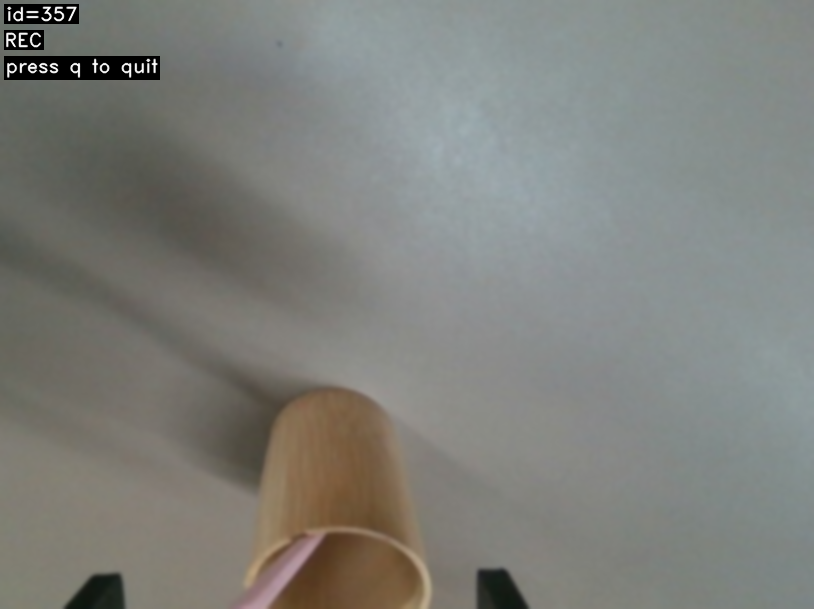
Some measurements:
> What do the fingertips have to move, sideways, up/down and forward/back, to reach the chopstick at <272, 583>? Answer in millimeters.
left: 11, then down: 15, then forward: 28
